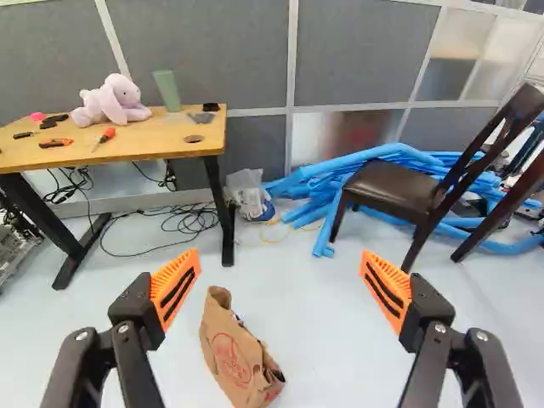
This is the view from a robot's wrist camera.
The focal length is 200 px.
Report the point-to-point distance between the green cup @ column 166, row 90 and the spot at column 93, row 354.
=> 111.7 centimeters
Tell me the distance from the camera to the plush toy.
=> 79.6 centimeters
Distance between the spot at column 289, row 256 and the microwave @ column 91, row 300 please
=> No microwave in view
The spot at column 369, row 74 and the wooden table @ column 184, row 144: which one is nearer to the camera?
=> The wooden table @ column 184, row 144
